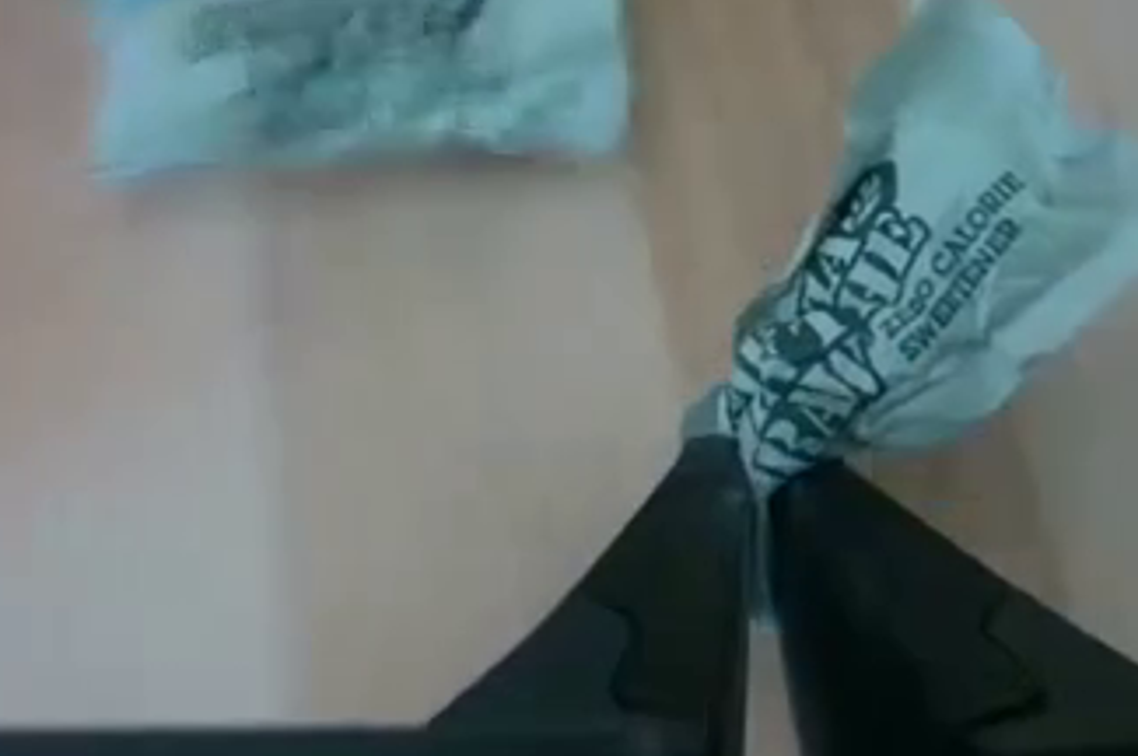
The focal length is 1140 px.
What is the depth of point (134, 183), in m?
0.129
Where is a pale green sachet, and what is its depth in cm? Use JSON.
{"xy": [362, 36], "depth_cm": 13.3}
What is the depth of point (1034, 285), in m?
0.098
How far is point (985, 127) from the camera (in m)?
0.098
